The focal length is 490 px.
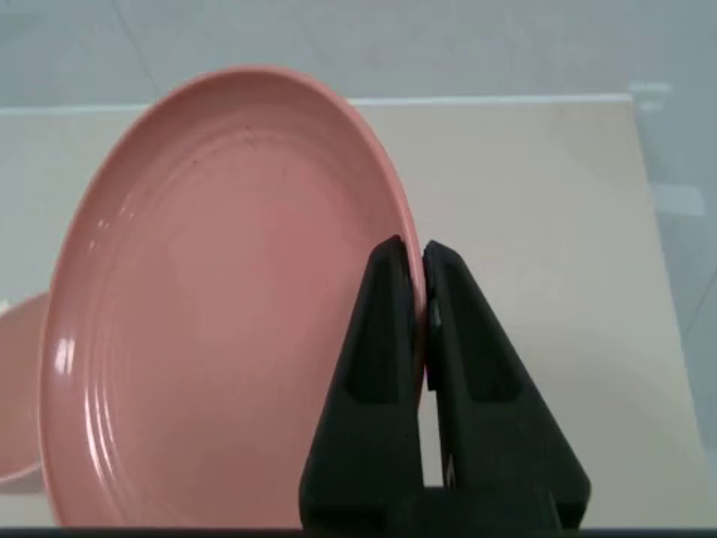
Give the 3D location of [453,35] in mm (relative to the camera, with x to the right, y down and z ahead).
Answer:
(106, -262, 538)

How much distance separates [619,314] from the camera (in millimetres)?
315

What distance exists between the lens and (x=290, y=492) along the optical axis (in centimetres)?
13.9

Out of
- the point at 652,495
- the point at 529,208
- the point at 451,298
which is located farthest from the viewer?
the point at 529,208

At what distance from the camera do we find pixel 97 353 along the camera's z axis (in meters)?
0.187

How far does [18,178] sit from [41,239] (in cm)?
16.5

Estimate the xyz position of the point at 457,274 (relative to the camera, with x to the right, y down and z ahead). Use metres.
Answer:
(0.021, 0.001, 0.104)

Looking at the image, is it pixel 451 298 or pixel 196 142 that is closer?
pixel 451 298

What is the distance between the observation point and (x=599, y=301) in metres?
0.325

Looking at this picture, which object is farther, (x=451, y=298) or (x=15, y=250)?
(x=15, y=250)

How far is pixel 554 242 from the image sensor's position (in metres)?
0.369

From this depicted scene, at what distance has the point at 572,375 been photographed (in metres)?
0.294

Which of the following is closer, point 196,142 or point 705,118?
point 196,142

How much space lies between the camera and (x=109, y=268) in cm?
19.1

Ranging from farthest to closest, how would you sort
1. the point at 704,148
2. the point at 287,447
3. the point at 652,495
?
the point at 704,148
the point at 652,495
the point at 287,447

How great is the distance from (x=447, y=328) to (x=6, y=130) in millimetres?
869

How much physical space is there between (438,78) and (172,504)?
21.35 inches

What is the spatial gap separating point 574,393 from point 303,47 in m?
0.518

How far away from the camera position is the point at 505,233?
385 mm

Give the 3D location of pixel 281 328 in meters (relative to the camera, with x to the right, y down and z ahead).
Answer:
(-0.024, 0.019, 0.154)

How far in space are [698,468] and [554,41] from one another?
43.8cm

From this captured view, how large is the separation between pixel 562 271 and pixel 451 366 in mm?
298

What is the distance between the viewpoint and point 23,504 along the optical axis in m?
0.313
